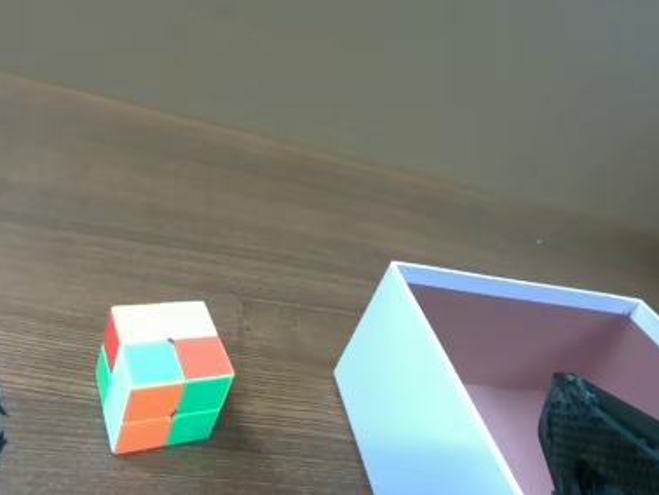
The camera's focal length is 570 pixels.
(1) What's the actual width across the colour cube at (164, 370), in metres? Number only.
Solution: 0.066
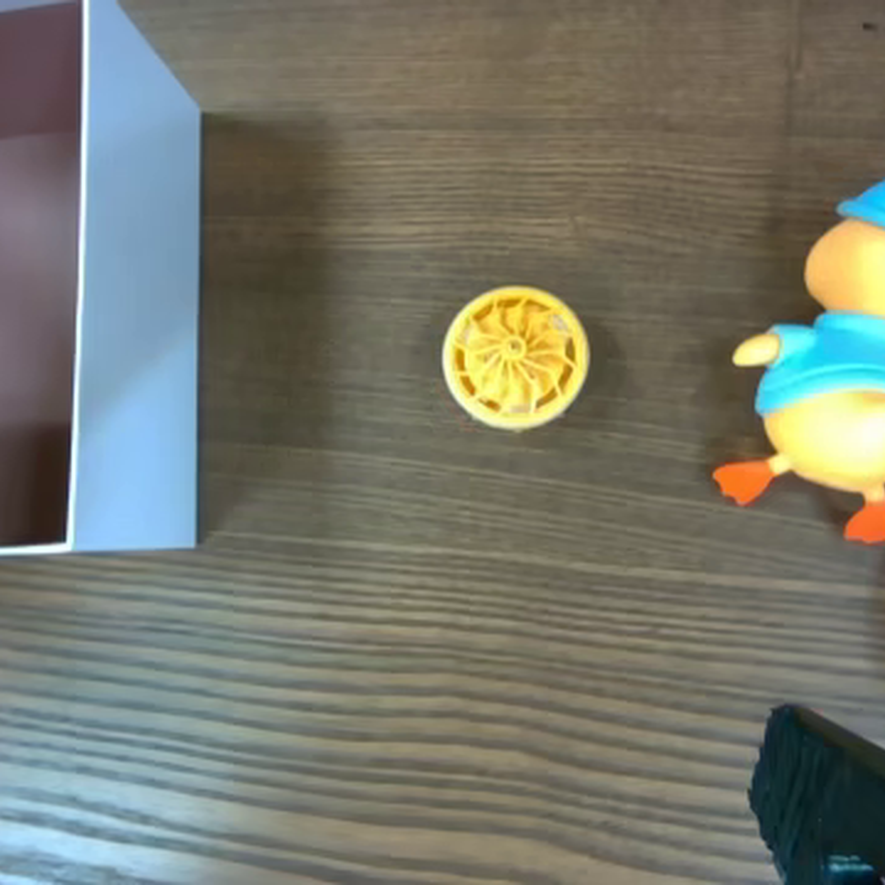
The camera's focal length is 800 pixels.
(2) What's the actual width across the yellow disc at (515, 357), in metres? Number only.
Solution: 0.050
